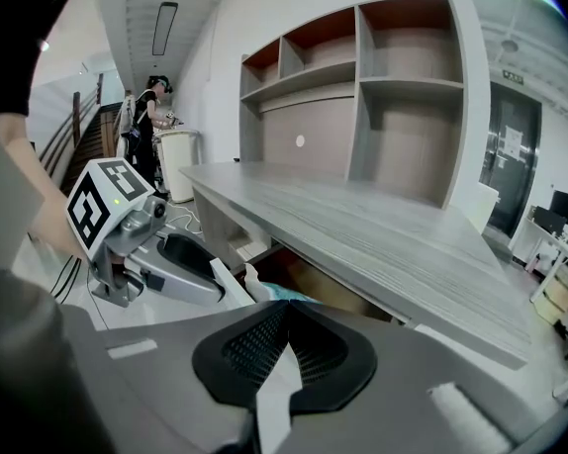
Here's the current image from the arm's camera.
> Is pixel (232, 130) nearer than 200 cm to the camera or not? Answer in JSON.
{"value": true}
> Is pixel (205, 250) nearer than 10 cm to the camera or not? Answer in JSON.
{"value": false}
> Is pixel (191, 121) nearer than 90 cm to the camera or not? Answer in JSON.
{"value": false}
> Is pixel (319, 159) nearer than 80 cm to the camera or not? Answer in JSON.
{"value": true}
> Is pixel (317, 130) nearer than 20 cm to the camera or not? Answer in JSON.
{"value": false}
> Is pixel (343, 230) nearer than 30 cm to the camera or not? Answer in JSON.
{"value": true}
